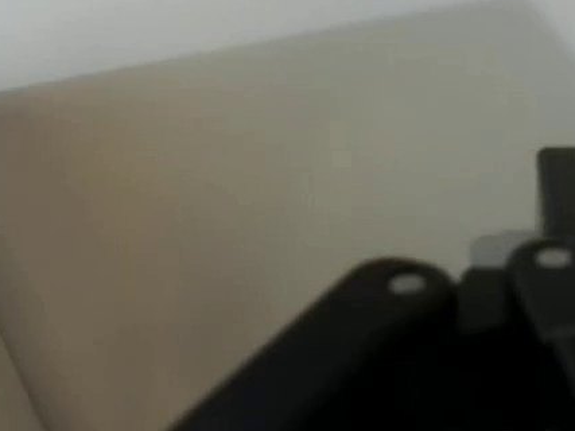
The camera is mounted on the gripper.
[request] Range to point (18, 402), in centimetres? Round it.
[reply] 20 centimetres
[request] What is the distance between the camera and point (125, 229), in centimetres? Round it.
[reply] 21 centimetres
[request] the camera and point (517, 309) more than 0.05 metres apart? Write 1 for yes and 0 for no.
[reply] 1
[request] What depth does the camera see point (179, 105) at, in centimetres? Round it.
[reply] 21 centimetres
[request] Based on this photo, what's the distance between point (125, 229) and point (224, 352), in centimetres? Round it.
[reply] 3 centimetres
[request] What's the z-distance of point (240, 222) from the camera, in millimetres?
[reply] 203 millimetres
